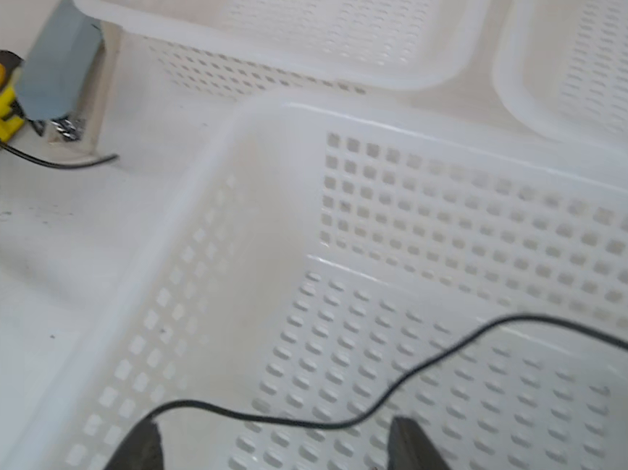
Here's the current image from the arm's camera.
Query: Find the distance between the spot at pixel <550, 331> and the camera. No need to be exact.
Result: 28 cm
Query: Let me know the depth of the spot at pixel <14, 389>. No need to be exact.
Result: 29 cm
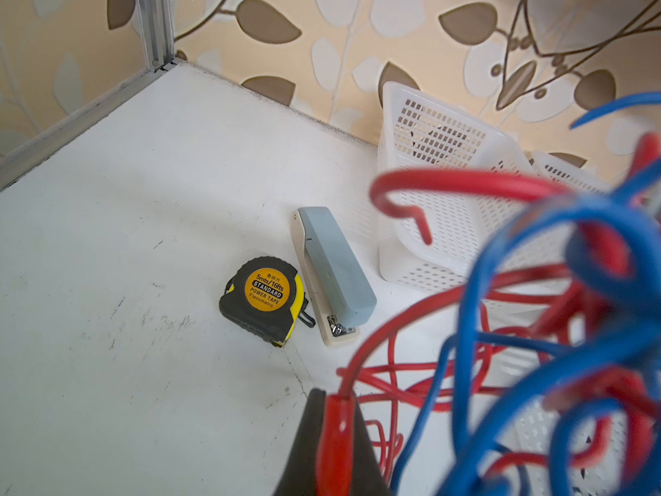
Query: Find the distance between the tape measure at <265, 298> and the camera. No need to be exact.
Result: 25 cm
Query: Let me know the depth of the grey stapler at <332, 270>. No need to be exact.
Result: 26 cm
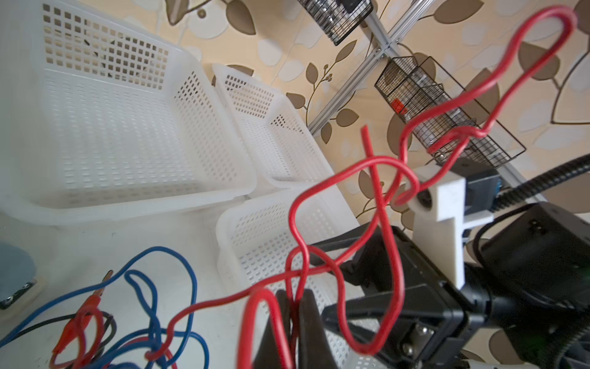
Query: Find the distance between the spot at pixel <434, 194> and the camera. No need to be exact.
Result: 14 cm
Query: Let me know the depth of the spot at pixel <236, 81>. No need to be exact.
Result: 55 cm
